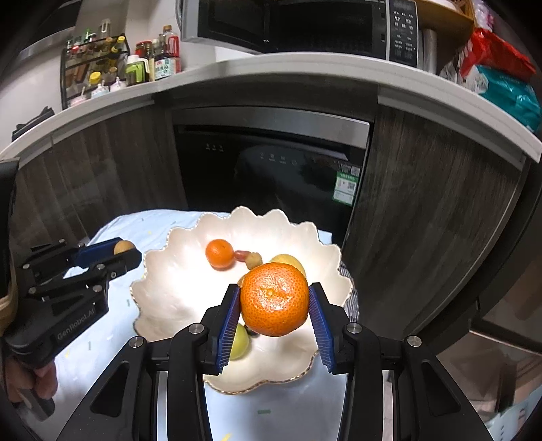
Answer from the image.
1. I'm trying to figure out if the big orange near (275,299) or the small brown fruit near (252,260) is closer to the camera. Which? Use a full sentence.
Between the big orange near (275,299) and the small brown fruit near (252,260), the one that comes first in depth is the big orange.
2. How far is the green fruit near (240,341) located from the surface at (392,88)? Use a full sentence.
From the green fruit near (240,341) to the surface at (392,88) it is 41.9 cm.
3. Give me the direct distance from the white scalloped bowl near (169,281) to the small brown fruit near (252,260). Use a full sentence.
The distance of the white scalloped bowl near (169,281) from the small brown fruit near (252,260) is about 13.4 cm.
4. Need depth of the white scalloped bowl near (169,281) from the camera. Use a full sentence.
From the viewpoint of this photo, the white scalloped bowl near (169,281) is 28.1 cm away.
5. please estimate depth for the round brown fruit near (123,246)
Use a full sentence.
From the viewpoint of this photo, the round brown fruit near (123,246) is 14.6 cm away.
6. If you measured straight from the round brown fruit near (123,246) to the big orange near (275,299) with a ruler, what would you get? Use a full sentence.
The big orange near (275,299) lies at a distance from the round brown fruit near (123,246) of about 13.9 cm.
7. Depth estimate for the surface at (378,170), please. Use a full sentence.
Measured from the camera, the surface at (378,170) is 33.8 cm away.
